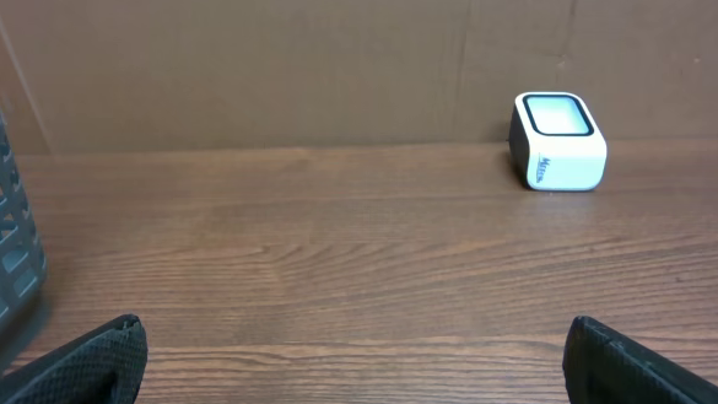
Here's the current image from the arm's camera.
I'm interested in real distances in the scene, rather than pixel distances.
How much is the distance from point (198, 27) to point (162, 151)?
Answer:
The estimated distance from point (162, 151) to point (198, 27) is 21.1 cm.
Depth to point (198, 27), please.
Answer:
Point (198, 27) has a depth from the camera of 55.5 cm.
If you stretched a string from point (404, 181) straight to point (151, 133), how long would it be?
Answer:
The 3D distance between point (404, 181) and point (151, 133) comes to 41.6 cm.
Let me know the depth of point (69, 140).
Answer:
The distance from the camera to point (69, 140) is 63.5 cm.
Pick the farther one: point (323, 257) or point (151, 133).
Answer:
Of point (323, 257) and point (151, 133), the one sitting further away is point (151, 133).
Less than 130 cm from the camera: is that where point (404, 181) is?
Answer:
Yes
Find the depth of point (162, 151).
Answer:
Point (162, 151) sits 64.7 cm from the camera.
what depth is point (167, 205) at
Answer:
In this image, the depth of point (167, 205) is roughly 47.8 cm.
